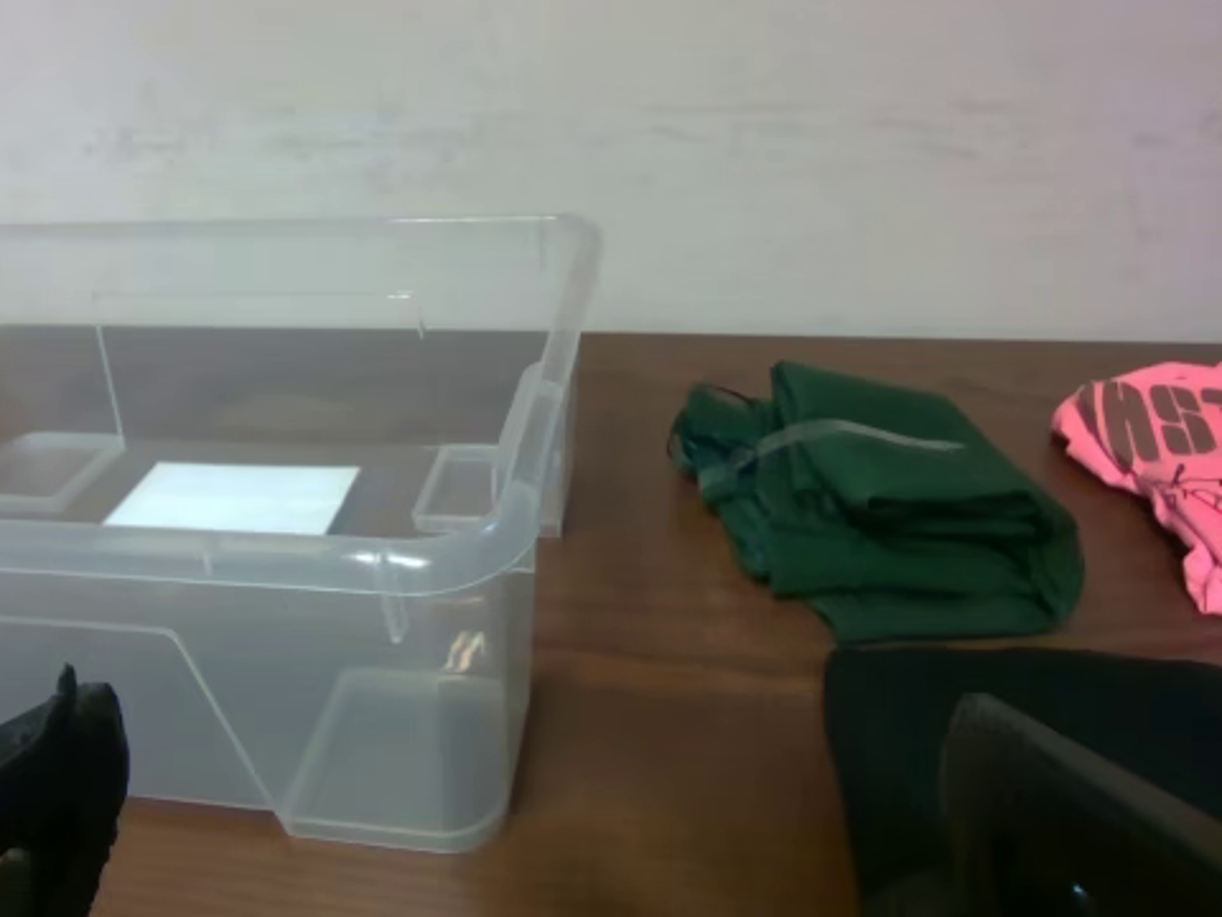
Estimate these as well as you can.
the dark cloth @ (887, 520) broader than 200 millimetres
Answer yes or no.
no

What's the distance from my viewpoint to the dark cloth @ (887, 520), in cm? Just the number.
33.6

